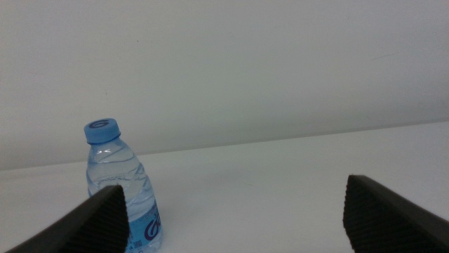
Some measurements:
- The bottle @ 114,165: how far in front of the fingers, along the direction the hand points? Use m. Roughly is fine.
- 0.19 m from the fingertips.
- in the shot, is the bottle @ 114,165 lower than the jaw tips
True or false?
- False.
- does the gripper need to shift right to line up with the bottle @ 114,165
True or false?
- False.
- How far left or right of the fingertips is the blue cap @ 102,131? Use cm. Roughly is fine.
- It comes to 13 cm left.
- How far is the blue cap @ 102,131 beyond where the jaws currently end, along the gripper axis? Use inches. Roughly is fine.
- 8 in.
